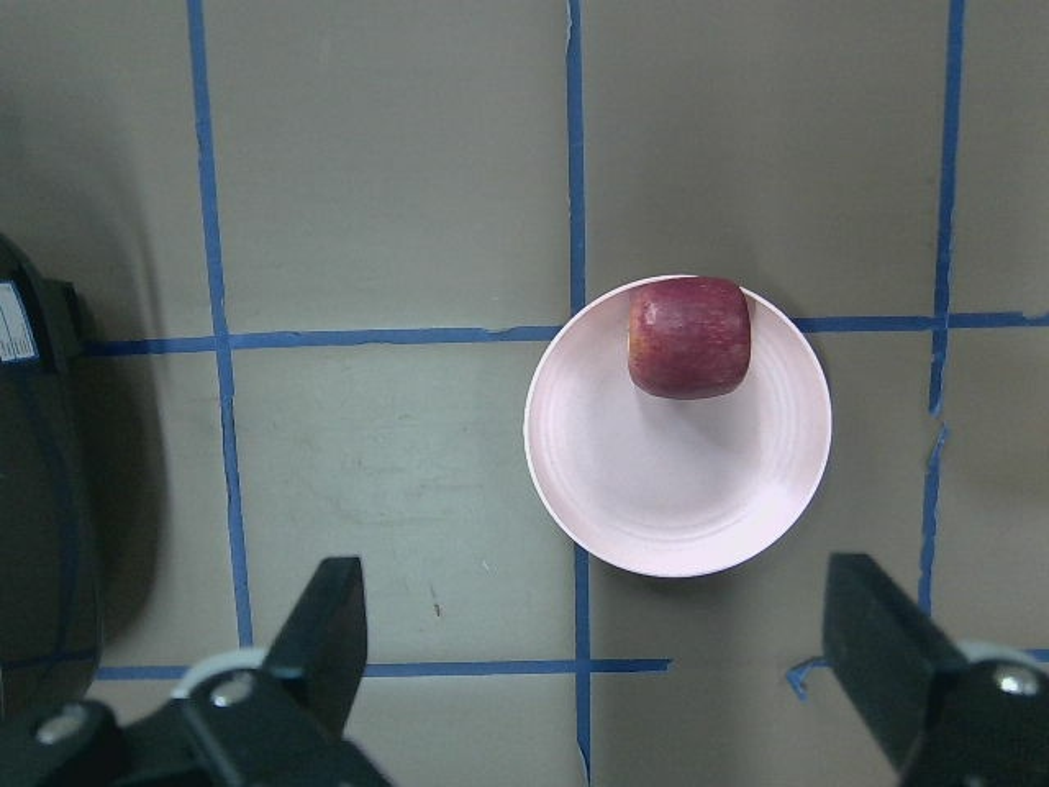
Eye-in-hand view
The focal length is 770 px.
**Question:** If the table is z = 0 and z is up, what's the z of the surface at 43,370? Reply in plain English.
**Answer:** Its height is 8.1 cm.

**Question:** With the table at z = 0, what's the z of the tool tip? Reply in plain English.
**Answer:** I'd estimate 36.0 cm.

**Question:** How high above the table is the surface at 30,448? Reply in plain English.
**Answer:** Its height is 8.4 cm.

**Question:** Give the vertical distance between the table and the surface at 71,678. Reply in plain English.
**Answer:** Its height is 6.2 cm.

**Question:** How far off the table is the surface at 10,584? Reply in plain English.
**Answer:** Its height is 10.7 cm.

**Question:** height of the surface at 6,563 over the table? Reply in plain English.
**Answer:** It's 10.8 cm up.

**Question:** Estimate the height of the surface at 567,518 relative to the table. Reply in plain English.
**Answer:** It's 2.5 cm up.

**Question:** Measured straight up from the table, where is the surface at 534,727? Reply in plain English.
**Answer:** It's 0.0 cm up.

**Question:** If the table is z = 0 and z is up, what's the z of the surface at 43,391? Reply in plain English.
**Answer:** It's 7.1 cm up.

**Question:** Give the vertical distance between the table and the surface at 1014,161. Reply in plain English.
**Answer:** Its height is 0.0 cm.

